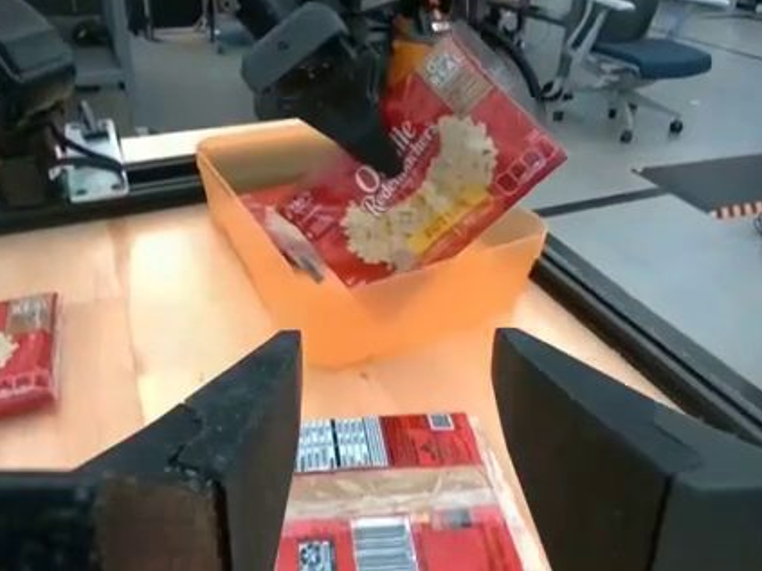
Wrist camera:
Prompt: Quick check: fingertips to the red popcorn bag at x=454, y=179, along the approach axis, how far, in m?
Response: 0.244 meters.

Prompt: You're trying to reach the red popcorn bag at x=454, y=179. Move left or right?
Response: Right.

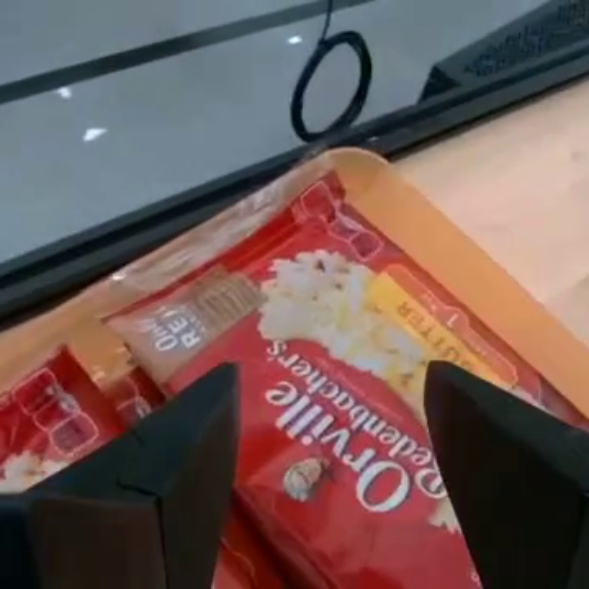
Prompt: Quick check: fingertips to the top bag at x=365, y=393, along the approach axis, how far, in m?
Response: 0.061 meters.

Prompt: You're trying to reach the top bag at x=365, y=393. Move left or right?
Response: Right.

